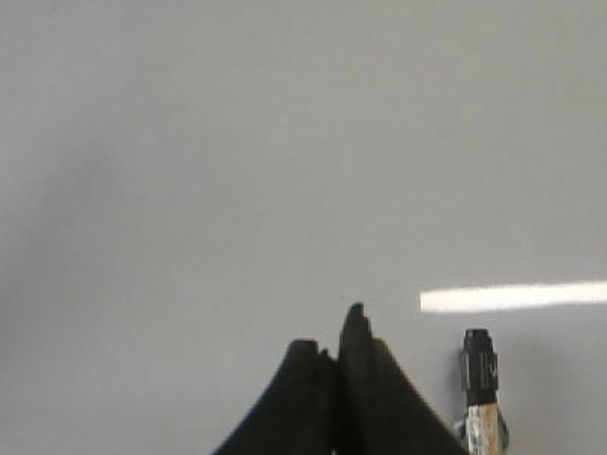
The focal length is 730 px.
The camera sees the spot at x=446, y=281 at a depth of 43.8 centimetres.
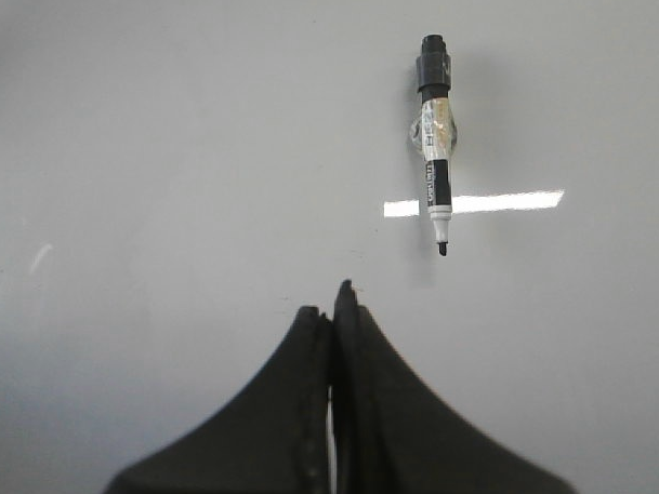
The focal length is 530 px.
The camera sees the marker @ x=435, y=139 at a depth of 32.3 centimetres.
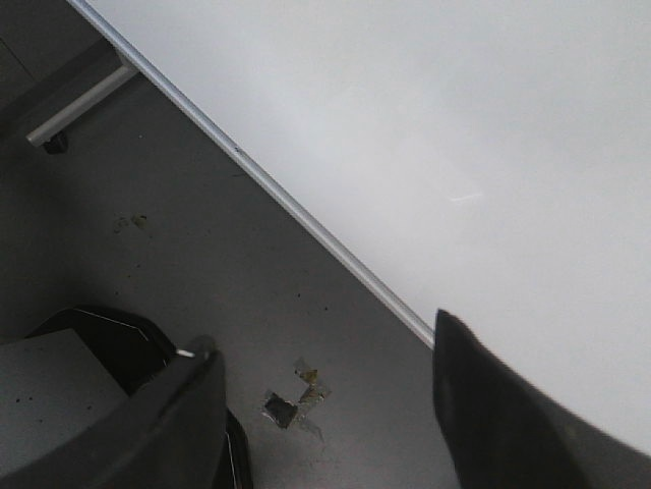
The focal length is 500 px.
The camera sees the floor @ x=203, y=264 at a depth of 112.6 centimetres.
